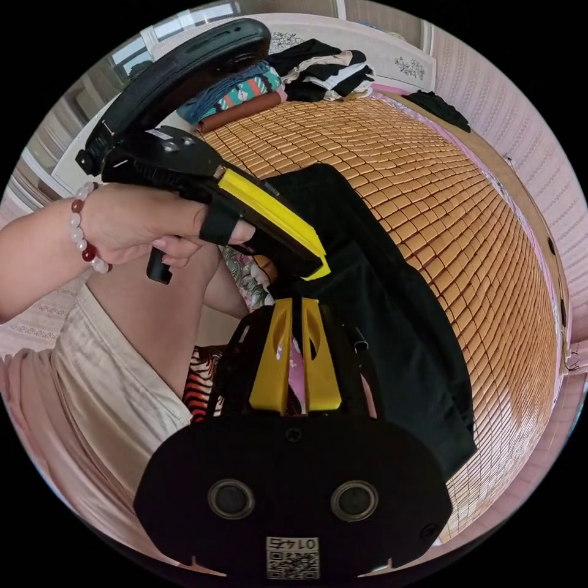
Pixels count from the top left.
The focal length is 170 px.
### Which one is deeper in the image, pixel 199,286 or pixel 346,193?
pixel 199,286

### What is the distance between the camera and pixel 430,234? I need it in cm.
22.2 cm

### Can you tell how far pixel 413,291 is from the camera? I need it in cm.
18.3 cm

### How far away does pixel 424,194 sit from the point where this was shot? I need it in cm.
24.4 cm

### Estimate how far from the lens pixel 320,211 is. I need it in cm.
22.1 cm

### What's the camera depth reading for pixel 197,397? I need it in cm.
20.6 cm

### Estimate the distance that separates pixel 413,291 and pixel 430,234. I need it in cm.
13.4 cm

